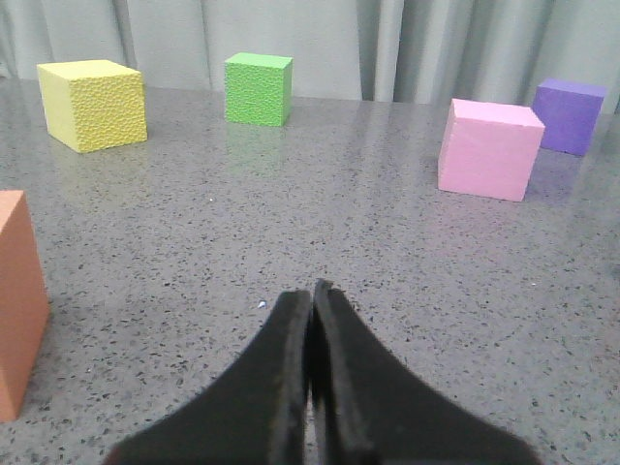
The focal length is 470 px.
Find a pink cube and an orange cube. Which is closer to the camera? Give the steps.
Pink cube: at (491, 139), depth ≈ 34.9 cm
Orange cube: at (24, 309), depth ≈ 18.1 cm
Comparison: 18.1 < 34.9
Answer: orange cube
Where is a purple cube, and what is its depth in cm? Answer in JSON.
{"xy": [567, 106], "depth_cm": 46.7}
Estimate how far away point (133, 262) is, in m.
0.257
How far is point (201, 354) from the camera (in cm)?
20.1
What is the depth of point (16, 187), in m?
0.327
